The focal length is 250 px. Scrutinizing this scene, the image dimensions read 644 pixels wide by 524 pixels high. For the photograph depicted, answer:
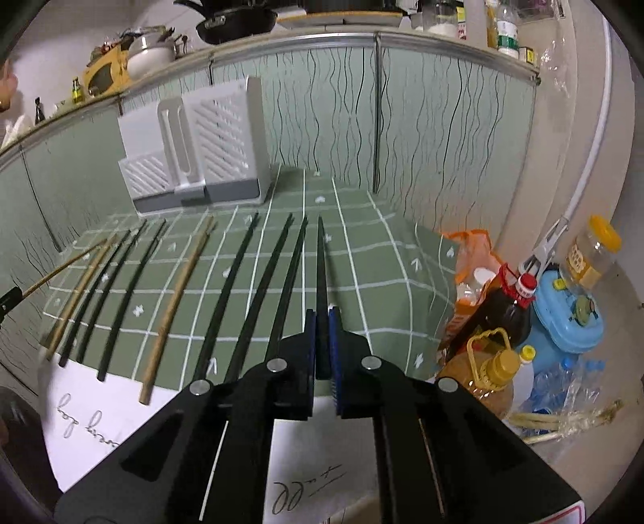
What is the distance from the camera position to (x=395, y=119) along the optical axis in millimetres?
507

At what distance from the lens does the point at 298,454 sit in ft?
0.379

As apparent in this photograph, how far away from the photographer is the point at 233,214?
0.325 metres

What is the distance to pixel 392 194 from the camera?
0.637m

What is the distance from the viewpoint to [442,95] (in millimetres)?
437

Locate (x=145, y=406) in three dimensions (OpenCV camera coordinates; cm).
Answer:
(-13.3, 11.4, 12.8)

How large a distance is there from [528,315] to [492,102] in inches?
19.86

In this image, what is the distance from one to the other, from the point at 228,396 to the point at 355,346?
0.171 ft

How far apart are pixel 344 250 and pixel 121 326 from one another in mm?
249

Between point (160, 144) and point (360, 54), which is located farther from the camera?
point (360, 54)

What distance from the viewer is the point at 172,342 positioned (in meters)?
0.176

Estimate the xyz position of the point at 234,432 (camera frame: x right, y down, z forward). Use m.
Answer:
(-0.022, 0.045, 0.049)

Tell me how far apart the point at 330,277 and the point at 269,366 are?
15.6cm

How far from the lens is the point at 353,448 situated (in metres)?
0.120

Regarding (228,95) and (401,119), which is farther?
(401,119)

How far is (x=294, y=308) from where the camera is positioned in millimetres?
205

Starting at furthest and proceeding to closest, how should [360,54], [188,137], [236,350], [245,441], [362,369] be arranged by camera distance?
[360,54] → [188,137] → [236,350] → [362,369] → [245,441]
